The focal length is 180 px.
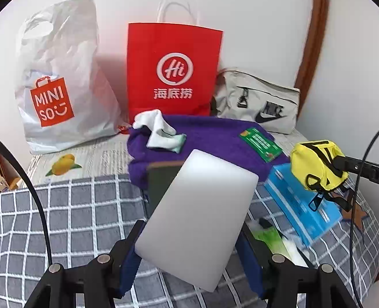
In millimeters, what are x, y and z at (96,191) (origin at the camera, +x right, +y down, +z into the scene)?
(-152, 58, 256)

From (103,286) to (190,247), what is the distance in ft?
0.162

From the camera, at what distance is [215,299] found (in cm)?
16.0

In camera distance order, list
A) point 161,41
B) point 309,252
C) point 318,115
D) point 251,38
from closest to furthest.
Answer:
point 309,252, point 161,41, point 251,38, point 318,115

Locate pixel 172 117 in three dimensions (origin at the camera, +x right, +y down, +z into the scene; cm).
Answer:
(-4.5, -9.5, 44.8)

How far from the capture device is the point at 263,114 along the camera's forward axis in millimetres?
505

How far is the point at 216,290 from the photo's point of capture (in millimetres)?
169

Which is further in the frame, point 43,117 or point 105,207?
point 43,117

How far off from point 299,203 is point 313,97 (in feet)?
2.159

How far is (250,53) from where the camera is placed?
0.552 m

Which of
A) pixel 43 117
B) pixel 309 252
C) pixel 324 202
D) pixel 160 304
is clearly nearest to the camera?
pixel 160 304

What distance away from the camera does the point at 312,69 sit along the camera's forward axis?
0.598 meters

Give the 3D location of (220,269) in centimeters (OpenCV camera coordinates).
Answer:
(1.6, 5.9, 7.7)

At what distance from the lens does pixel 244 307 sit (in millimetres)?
150

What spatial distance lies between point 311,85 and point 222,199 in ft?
2.786

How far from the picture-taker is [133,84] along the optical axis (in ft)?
1.288

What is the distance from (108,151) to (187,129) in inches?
8.15

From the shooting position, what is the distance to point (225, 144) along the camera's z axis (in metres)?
0.434

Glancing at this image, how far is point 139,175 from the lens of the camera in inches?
10.01

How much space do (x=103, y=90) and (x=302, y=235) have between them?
1.581 ft

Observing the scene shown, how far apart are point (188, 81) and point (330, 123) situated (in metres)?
0.631

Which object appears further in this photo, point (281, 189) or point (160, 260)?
point (281, 189)

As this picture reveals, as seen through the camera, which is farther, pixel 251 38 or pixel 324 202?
pixel 251 38
